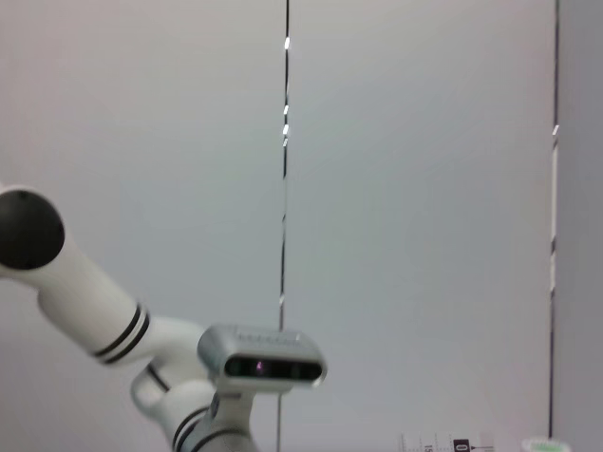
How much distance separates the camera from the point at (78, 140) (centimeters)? 79.7 centimeters.
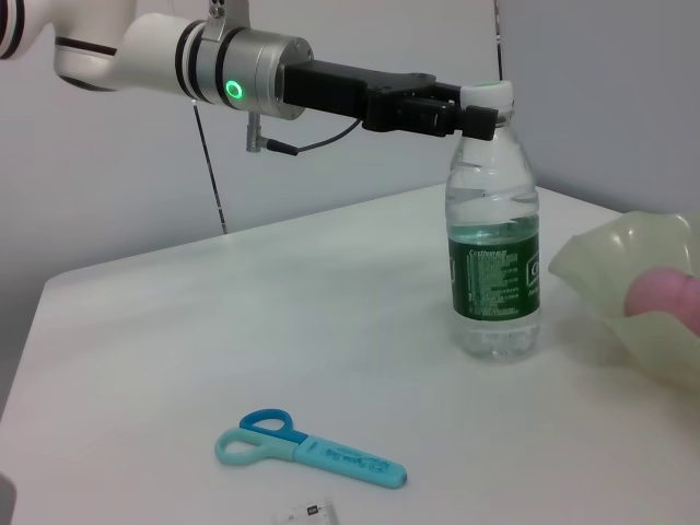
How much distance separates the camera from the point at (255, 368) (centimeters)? 49.4 centimeters.
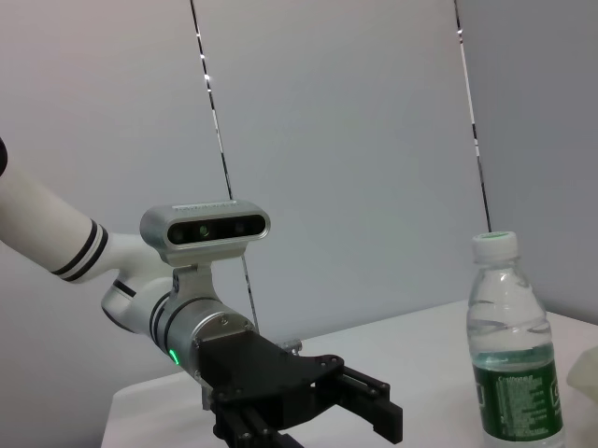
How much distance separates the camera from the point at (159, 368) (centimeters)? 83.1 centimeters.
